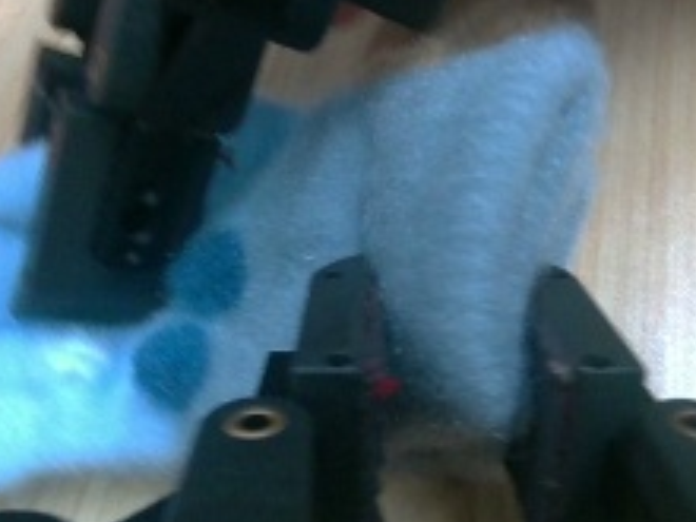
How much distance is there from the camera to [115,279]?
10.7 centimetres

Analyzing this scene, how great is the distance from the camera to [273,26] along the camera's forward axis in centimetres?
8.5

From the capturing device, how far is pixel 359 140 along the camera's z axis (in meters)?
0.111

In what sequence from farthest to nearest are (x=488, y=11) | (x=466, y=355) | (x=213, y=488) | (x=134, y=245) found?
(x=488, y=11) → (x=134, y=245) → (x=466, y=355) → (x=213, y=488)

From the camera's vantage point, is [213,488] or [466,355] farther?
[466,355]

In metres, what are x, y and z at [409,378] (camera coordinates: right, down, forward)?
(0.008, 0.015, 0.085)

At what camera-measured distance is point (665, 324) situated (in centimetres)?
11.5

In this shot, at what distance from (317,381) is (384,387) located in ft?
0.033

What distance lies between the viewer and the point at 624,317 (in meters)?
0.117

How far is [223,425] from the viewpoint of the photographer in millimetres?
69

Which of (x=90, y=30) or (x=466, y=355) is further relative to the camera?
(x=90, y=30)

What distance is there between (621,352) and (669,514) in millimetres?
19

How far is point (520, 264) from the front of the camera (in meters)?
0.091

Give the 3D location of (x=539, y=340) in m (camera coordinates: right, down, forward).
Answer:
(0.023, 0.009, 0.080)

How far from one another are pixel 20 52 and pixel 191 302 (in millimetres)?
124

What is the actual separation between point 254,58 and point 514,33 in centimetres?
8.9

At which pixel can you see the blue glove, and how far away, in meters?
(479, 153), 0.092 meters

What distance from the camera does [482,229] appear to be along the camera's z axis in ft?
0.288
